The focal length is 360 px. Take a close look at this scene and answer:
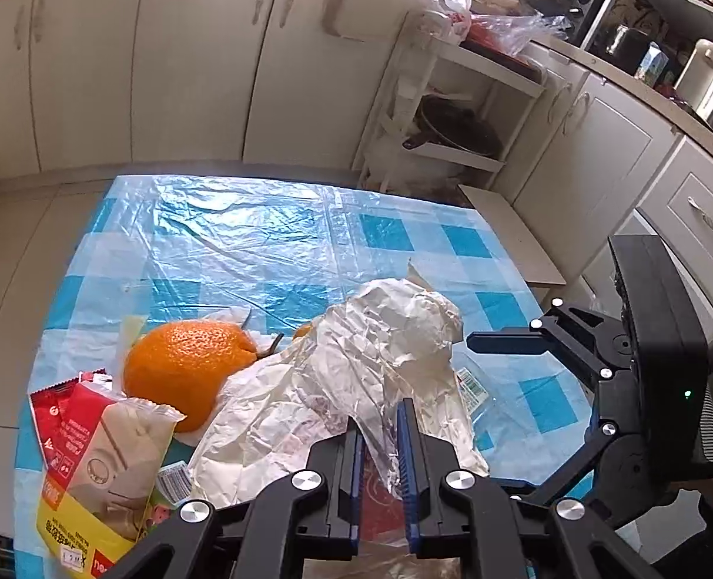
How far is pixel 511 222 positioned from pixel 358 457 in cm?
94.9

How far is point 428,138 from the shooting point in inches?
35.27

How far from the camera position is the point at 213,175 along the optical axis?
1083 millimetres

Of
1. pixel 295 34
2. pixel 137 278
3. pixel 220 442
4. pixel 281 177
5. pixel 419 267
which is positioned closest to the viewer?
pixel 220 442

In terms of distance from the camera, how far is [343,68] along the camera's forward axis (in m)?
0.91

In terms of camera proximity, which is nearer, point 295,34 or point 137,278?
point 137,278

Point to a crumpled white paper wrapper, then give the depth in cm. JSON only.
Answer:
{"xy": [372, 342], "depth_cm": 14.3}

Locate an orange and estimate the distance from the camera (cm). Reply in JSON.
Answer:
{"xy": [184, 369], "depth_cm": 19.4}

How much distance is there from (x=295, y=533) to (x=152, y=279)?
0.899 feet

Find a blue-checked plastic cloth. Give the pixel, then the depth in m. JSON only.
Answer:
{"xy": [261, 231], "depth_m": 0.351}

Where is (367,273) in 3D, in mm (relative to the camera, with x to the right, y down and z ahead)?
(10, -16, 353)

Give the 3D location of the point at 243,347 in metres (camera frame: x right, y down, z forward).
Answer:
(-0.075, 0.037, 0.228)

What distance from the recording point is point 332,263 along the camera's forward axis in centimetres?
34.8

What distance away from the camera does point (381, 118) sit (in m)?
1.01

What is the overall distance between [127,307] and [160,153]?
3.115ft

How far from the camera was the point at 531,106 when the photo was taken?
875 millimetres

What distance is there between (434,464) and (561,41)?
1.14m

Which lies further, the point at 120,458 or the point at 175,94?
the point at 175,94

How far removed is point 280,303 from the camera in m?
0.30

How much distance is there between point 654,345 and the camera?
86 mm
